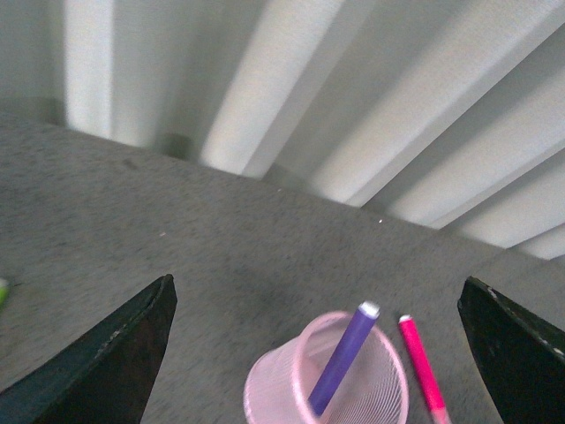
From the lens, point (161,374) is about 27 cm away.
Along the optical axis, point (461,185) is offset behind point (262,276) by 10 cm.
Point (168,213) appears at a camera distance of 35 cm.
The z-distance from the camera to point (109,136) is 36 cm.
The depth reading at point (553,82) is 35 cm.
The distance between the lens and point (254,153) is 39 cm.
